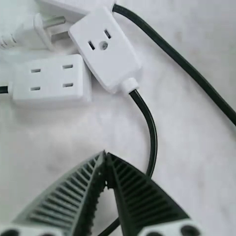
Q: Estimate the camera's range to the double socket @ 53,81.
A: 13.7 cm
Q: Tell me the distance between the single socket @ 105,49 and the double socket @ 53,81.
A: 3.8 cm
Q: Give me the range from the camera to the single socket @ 105,49.
A: 13.7 cm
Q: how far away is point 215,165 from the camera in this shot
A: 13.1 cm
Q: checking depth order, point 180,110 or point 55,51 nearer the camera?
A: Point 180,110
